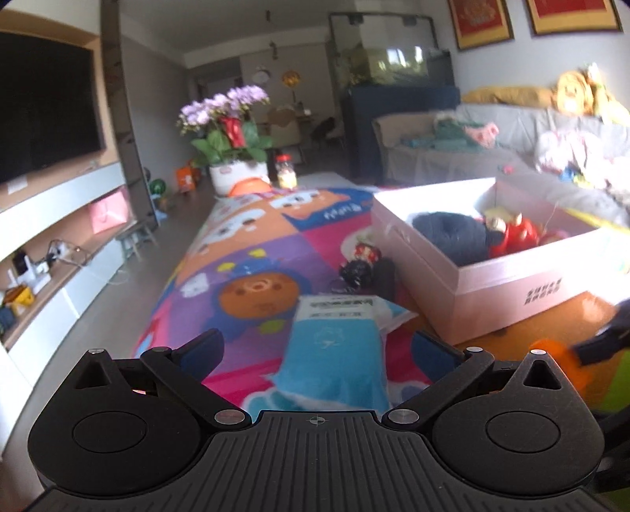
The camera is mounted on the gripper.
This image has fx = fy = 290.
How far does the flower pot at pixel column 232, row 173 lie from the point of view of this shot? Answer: 45.3in.
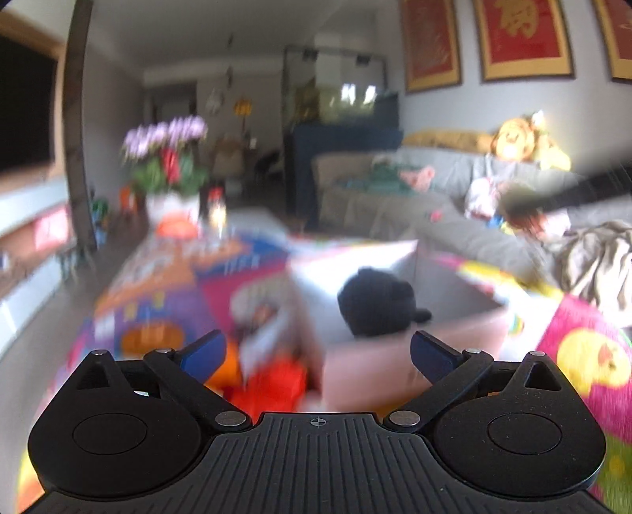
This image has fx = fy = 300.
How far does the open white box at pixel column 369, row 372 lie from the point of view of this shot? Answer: 8.5in.
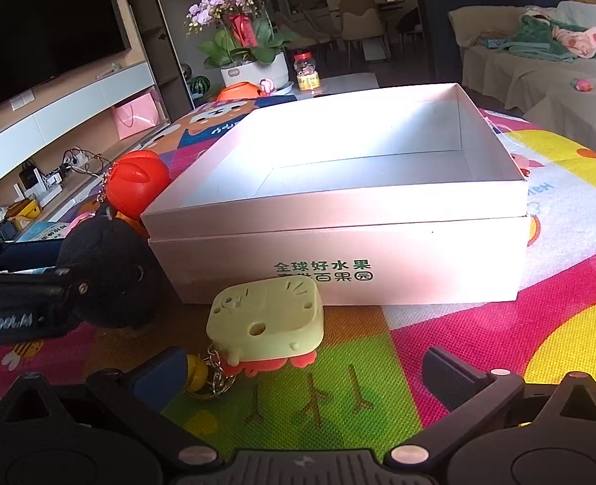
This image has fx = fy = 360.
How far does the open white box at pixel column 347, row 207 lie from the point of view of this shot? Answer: 6.0in.
